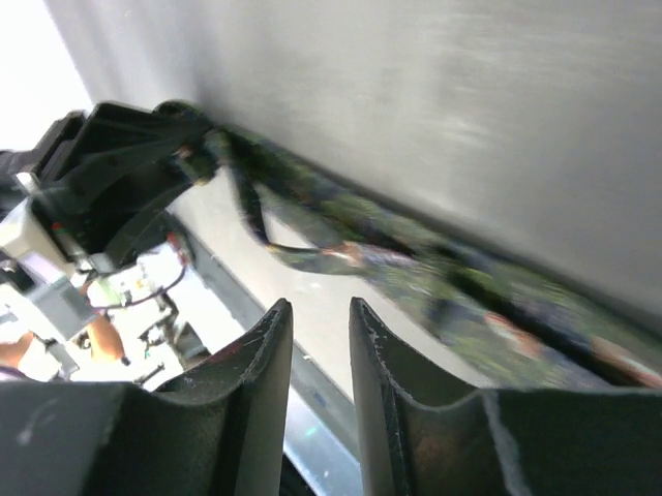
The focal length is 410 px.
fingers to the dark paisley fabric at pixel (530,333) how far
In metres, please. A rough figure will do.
0.08
